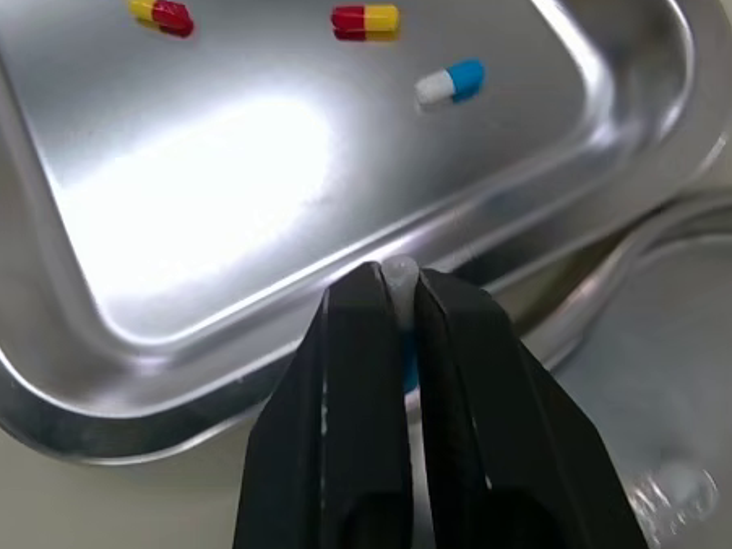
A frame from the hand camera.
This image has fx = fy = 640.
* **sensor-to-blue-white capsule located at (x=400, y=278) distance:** 99 millimeters
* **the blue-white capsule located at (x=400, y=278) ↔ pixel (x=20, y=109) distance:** 145 millimeters
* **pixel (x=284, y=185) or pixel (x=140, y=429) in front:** pixel (x=140, y=429)
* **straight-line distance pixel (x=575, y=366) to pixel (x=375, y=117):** 88 millimeters
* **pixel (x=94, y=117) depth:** 184 millimeters
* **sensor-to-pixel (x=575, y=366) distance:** 161 millimeters
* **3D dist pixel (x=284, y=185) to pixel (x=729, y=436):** 132 millimeters
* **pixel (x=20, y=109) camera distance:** 181 millimeters
